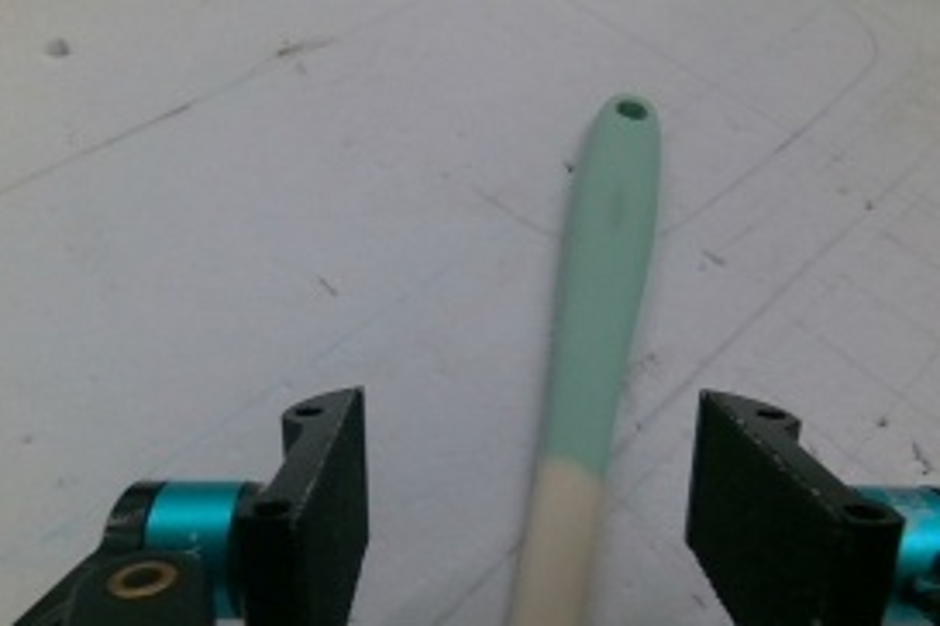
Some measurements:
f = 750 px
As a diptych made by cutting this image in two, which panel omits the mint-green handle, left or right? left
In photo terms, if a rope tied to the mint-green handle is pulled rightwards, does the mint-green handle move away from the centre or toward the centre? away from the centre
